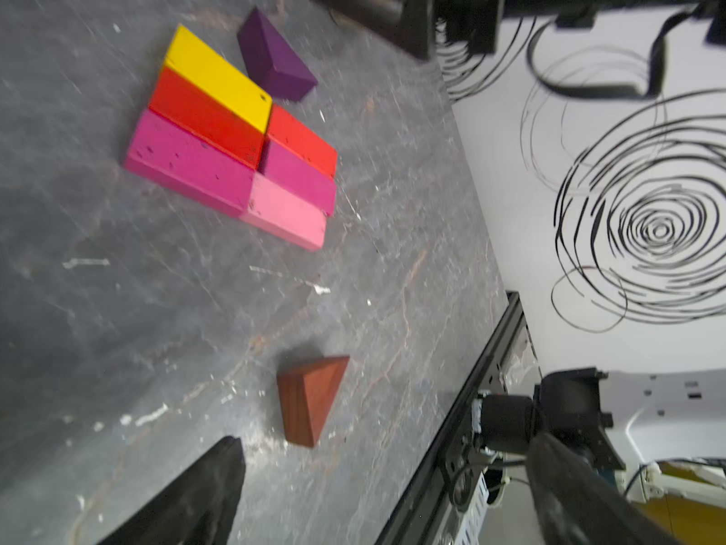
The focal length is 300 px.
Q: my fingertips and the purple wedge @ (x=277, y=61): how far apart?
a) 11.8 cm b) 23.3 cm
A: b)
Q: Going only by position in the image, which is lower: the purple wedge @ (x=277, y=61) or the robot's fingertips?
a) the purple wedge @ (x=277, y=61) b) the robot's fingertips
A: b)
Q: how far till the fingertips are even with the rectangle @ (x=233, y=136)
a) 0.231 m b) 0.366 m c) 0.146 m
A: c)
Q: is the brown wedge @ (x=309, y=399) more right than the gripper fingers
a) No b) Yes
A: a)
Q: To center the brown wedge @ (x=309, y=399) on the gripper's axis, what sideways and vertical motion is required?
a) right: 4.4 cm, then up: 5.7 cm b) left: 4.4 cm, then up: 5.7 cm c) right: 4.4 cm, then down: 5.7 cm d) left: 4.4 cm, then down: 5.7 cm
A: d)
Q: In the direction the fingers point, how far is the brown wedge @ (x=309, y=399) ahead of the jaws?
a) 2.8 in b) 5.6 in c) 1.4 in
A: a)
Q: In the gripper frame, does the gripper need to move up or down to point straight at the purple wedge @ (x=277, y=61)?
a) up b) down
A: a)
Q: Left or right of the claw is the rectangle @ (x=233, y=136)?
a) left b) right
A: a)
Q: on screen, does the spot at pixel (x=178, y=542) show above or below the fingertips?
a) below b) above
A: a)
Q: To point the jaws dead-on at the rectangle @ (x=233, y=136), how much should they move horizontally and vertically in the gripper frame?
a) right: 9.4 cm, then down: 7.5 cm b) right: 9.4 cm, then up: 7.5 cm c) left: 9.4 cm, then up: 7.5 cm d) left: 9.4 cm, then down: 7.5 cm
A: c)
